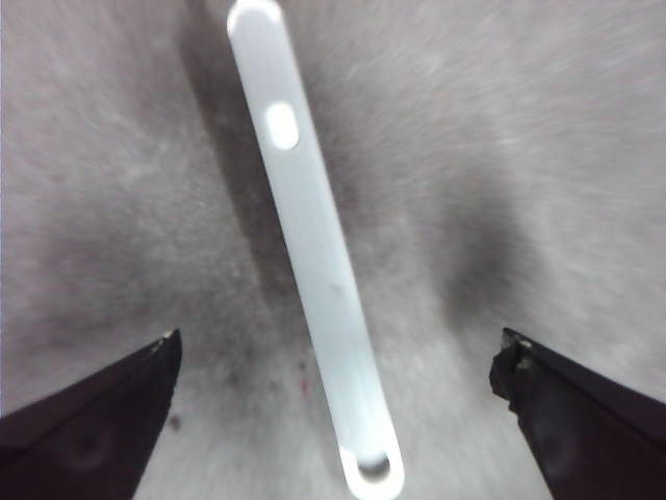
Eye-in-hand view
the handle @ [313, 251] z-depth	16.0 cm
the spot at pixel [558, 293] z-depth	17.5 cm
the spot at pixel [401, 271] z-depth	17.0 cm
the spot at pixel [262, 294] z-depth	16.4 cm
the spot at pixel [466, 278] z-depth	17.2 cm
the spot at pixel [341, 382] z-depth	15.7 cm
